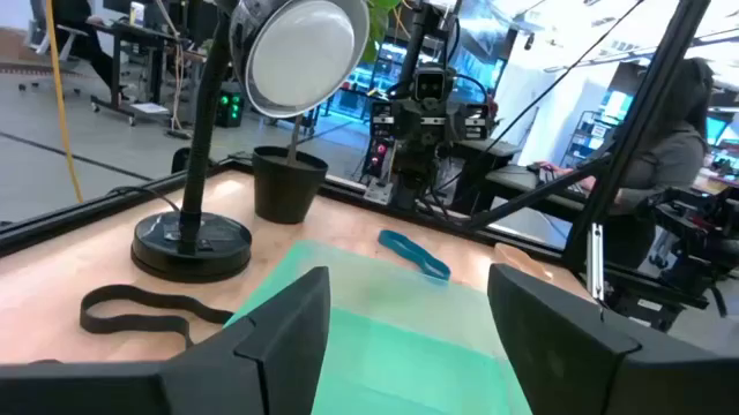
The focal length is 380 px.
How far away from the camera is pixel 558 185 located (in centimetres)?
71.9

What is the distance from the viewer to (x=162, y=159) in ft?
10.640

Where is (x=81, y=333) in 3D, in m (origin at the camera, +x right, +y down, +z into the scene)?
(-0.228, 0.096, 0.290)

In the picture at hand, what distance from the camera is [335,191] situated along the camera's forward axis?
30.32 inches

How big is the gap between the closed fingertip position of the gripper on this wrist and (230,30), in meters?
0.272

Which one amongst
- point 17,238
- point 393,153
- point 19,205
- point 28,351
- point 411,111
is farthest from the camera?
point 19,205

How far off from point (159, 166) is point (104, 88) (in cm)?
241.4

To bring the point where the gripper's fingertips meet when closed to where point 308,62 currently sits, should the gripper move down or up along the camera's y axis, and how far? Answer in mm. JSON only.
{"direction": "up", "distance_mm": 142}

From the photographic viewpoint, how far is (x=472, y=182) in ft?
4.108

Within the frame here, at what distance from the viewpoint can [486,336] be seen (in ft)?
1.326

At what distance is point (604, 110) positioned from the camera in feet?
13.043

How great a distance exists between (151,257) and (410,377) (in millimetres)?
280

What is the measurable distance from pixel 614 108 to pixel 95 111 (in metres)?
5.623

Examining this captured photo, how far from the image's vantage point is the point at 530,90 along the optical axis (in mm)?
4332

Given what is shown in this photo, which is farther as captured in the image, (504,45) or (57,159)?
(504,45)

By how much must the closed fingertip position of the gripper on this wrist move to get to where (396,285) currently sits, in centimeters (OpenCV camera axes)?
(1.5, 6.0, 29.2)

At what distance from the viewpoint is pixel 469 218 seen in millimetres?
820

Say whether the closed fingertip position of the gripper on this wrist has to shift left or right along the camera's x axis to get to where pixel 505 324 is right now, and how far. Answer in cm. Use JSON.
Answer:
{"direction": "right", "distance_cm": 2.4}

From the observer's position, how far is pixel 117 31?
3.772 m

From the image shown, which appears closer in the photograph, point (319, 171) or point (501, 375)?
point (501, 375)

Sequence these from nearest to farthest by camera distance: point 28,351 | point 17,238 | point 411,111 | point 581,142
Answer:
point 28,351 → point 17,238 → point 411,111 → point 581,142

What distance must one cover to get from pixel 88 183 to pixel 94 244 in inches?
104.43

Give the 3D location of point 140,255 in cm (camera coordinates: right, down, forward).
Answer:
(-23.8, 4.4, 37.9)

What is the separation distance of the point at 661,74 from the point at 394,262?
1.810ft

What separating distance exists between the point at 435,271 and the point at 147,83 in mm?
4695

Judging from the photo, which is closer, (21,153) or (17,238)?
(17,238)

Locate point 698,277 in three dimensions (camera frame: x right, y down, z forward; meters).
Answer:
(0.649, 0.131, 0.738)
